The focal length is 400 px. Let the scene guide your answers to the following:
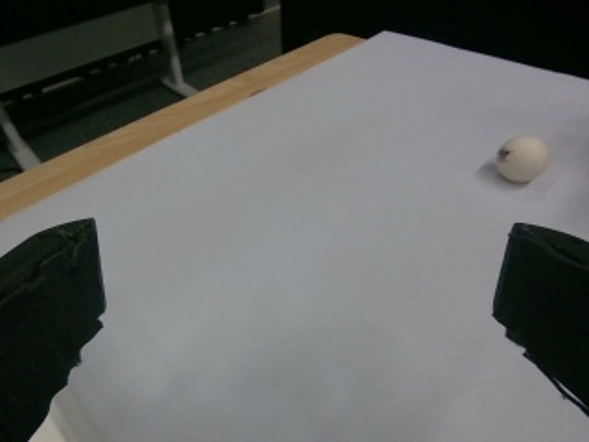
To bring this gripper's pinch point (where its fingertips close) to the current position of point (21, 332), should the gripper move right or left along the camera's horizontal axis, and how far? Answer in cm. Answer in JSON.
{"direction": "left", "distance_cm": 4.4}

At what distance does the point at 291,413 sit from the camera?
22.6 cm

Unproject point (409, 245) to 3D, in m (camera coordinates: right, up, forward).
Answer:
(0.089, -0.019, 0.320)

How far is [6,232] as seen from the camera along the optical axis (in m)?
0.33

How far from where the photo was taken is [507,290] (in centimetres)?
7.7

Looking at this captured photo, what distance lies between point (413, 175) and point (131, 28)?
168.0 centimetres

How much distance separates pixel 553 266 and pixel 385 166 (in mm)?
335

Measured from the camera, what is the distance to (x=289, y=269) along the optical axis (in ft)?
0.99

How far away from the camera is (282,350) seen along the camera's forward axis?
25.4cm

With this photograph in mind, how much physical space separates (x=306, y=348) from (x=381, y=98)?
1.127 feet

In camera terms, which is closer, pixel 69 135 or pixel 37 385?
pixel 37 385

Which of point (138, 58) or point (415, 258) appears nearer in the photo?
point (415, 258)

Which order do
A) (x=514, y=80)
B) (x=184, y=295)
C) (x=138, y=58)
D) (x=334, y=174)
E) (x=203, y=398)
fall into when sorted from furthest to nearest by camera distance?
(x=138, y=58) > (x=514, y=80) > (x=334, y=174) > (x=184, y=295) > (x=203, y=398)

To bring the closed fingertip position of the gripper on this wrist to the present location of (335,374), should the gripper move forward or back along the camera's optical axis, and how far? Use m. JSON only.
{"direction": "forward", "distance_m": 0.129}

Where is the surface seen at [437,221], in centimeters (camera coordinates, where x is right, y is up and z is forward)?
(11.6, -0.1, 33.9)

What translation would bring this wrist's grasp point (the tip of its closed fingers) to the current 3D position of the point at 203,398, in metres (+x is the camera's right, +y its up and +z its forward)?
(-0.054, -0.097, 0.116)

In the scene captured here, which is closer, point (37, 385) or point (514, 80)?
point (37, 385)

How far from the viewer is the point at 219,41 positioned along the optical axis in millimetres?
2366

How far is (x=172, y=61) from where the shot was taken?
1.78 meters

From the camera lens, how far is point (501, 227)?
13.15 inches

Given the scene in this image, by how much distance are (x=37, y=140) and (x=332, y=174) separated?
5.566ft

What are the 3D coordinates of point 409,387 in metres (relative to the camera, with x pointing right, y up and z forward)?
(0.067, -0.097, 0.238)

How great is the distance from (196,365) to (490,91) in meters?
0.46

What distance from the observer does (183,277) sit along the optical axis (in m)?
0.30

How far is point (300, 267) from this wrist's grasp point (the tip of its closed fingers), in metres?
0.19

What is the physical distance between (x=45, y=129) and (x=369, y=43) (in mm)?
1617

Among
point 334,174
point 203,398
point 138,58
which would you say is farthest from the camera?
point 138,58
